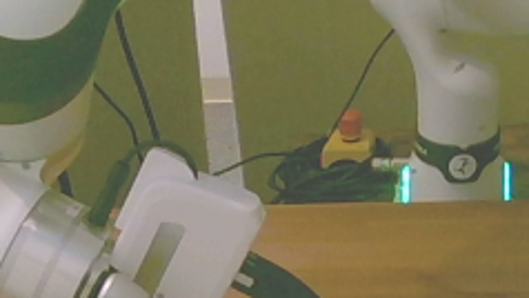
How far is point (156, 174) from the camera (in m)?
0.519
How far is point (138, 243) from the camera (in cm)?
52.5
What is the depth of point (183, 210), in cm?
51.6
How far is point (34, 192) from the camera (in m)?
0.528
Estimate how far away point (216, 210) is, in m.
0.515
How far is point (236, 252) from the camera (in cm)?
52.6
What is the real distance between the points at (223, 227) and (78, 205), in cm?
9.6
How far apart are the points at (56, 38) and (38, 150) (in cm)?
9.4
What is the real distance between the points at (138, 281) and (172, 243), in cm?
3.4
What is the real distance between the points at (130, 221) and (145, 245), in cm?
1.8
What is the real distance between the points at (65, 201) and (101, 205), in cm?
2.5
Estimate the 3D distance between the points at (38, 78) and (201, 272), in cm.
14.5
